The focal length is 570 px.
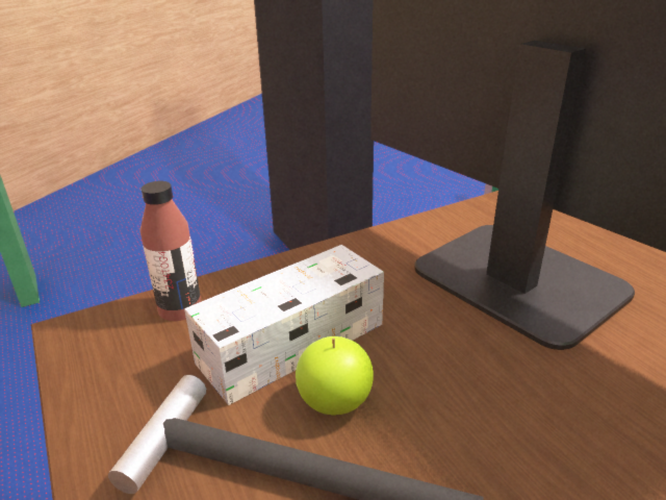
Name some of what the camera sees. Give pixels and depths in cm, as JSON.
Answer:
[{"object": "box", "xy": [283, 319], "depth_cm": 52.8}, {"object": "monitor", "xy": [554, 145], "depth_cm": 56.3}, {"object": "bottle", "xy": [168, 252], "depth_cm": 59.5}, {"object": "hammer", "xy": [257, 456], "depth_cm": 45.3}]

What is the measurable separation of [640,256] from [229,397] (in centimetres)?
55.6

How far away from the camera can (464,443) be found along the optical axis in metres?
0.488

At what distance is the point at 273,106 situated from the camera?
7.370 feet

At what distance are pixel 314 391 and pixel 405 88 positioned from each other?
1.382 feet

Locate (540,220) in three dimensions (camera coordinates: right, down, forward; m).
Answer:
(0.223, -0.032, 0.608)

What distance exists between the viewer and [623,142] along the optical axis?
533 millimetres

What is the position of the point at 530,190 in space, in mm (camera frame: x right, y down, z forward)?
(210, -64, 601)

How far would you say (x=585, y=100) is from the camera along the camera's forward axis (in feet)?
1.799

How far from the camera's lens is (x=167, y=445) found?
476 mm

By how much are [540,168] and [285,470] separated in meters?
0.385

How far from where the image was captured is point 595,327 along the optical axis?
608mm

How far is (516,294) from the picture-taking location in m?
0.656

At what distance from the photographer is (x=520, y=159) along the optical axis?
1.959ft

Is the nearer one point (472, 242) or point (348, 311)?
point (348, 311)

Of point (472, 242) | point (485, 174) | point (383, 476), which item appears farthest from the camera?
point (472, 242)

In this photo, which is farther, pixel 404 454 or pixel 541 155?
pixel 541 155

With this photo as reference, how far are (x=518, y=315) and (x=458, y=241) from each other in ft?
0.545
